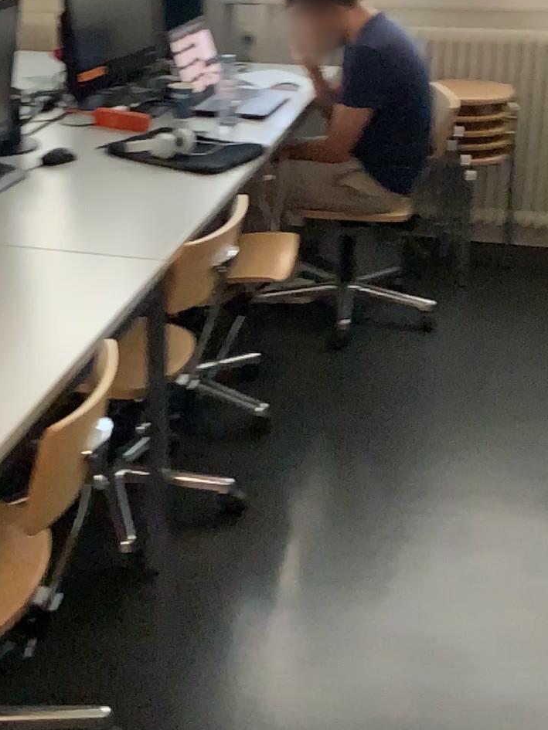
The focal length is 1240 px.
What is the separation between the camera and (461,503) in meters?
3.12

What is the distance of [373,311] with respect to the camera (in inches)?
166

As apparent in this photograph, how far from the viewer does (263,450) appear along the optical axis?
131 inches

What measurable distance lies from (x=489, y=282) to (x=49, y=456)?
2175 mm

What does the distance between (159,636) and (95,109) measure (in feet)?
5.47

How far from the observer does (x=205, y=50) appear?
3.87 m

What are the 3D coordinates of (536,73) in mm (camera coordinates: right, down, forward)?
(973, -1078, 4585)

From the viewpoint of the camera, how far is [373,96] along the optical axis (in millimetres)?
3718

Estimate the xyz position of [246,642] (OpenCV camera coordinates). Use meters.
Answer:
(-0.06, 0.56, 2.58)

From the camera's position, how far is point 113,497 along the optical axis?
290cm

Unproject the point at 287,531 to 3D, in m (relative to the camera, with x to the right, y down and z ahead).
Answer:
(0.03, 0.39, 2.98)

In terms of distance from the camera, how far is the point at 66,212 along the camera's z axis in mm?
2804

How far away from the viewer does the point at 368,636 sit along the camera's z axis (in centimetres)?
262

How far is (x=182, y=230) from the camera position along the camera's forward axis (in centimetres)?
269
